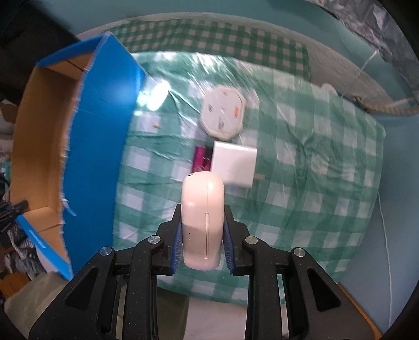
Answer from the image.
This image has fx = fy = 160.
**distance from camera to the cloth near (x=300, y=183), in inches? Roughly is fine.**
8 inches

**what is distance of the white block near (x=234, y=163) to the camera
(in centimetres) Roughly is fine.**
18 centimetres

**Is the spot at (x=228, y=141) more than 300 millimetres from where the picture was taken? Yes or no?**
No

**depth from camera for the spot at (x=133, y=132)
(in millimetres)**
218 millimetres

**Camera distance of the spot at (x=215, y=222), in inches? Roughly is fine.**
4 inches

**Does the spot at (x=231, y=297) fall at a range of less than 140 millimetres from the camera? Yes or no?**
No

